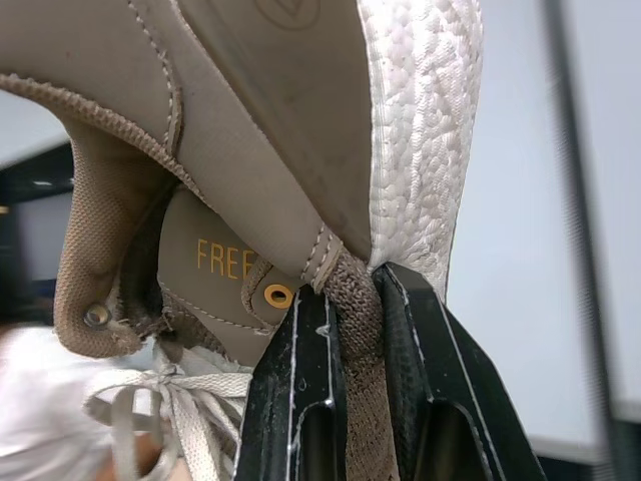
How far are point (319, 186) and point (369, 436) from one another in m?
0.061

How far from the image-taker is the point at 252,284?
0.101m

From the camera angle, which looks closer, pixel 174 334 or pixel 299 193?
pixel 299 193

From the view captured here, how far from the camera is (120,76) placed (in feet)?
0.213

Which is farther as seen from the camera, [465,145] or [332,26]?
[465,145]

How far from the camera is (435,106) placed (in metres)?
0.092

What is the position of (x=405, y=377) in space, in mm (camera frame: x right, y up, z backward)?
(15, -24, -69)

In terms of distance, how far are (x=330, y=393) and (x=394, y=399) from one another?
0.73 inches

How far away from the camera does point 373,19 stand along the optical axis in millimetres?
78

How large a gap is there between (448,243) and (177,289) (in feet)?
0.262

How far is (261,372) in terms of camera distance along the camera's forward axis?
0.069 m

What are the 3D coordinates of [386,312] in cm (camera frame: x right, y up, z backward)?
(1.4, -1.4, -8.3)

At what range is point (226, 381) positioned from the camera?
4.72 inches

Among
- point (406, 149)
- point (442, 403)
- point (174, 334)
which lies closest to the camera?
point (442, 403)

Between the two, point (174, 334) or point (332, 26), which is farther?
point (174, 334)

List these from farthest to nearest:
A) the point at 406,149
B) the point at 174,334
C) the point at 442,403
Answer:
the point at 174,334, the point at 406,149, the point at 442,403

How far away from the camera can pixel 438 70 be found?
9.1 cm

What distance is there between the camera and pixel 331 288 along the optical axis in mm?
79

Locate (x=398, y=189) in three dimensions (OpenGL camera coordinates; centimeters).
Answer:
(1.8, 1.2, -9.0)

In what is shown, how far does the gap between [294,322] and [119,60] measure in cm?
5.4

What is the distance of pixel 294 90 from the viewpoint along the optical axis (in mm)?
72

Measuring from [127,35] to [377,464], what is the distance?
0.106 meters
